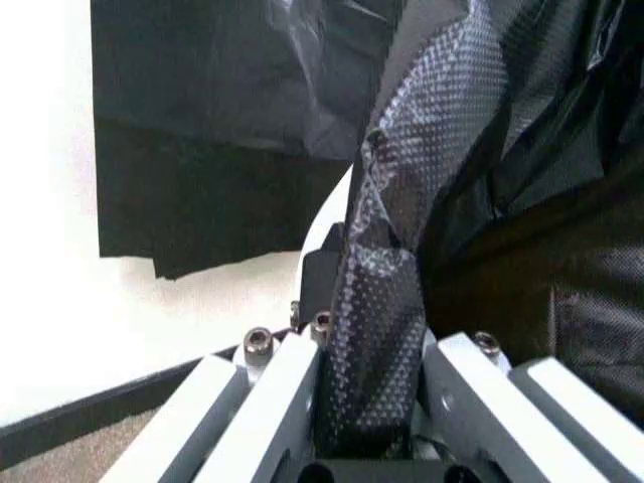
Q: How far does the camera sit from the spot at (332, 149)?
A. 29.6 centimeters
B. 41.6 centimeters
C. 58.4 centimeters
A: B
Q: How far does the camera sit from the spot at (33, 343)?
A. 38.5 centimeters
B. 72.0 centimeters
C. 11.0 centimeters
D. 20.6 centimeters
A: A
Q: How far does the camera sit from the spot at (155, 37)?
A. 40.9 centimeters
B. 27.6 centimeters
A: B
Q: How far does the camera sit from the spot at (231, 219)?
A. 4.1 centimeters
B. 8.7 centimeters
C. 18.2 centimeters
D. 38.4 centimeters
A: D
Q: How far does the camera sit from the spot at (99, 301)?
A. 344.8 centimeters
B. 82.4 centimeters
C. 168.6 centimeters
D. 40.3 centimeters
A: D
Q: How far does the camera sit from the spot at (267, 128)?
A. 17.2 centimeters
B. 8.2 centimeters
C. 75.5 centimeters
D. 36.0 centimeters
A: D
